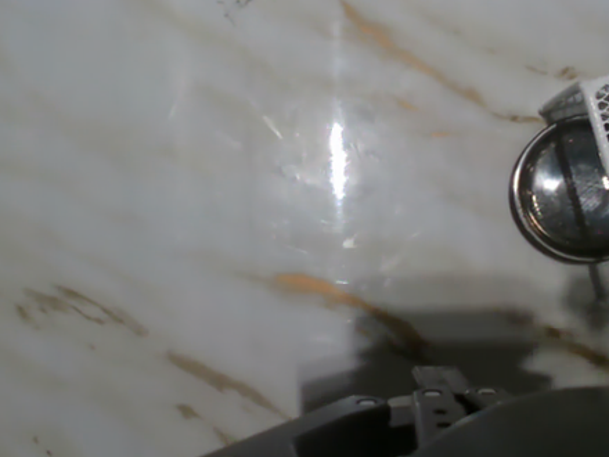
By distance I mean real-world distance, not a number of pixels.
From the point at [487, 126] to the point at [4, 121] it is 270 millimeters.
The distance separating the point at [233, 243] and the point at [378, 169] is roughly 91 millimeters.
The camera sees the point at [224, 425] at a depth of 353 millimeters.
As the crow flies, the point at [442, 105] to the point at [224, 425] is 216 millimeters.
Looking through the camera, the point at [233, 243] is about 353 millimeters away.
